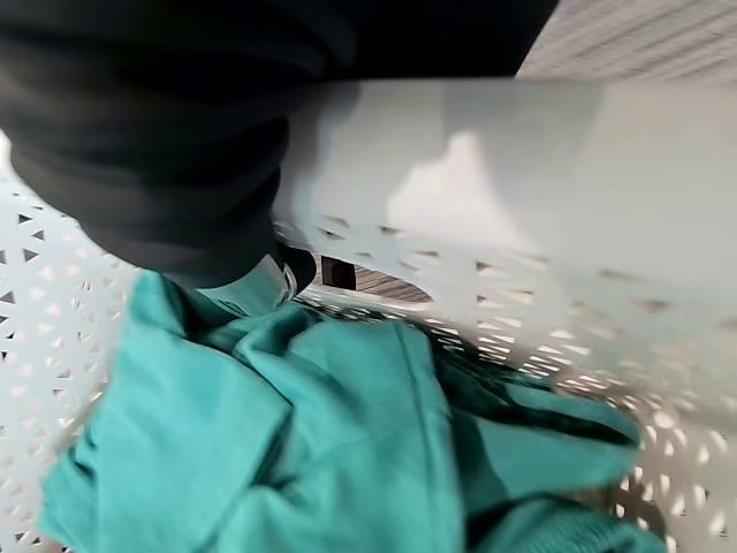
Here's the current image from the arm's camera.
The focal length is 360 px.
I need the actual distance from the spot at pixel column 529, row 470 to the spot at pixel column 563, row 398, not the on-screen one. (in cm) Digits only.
3.6
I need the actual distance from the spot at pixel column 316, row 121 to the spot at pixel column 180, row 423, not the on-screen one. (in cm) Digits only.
14.3
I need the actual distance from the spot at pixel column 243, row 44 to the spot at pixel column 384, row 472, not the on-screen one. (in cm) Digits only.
12.9
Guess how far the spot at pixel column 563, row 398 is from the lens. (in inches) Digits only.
5.9
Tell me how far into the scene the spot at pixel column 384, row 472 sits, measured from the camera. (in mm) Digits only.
129
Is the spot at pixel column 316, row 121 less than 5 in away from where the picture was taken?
yes
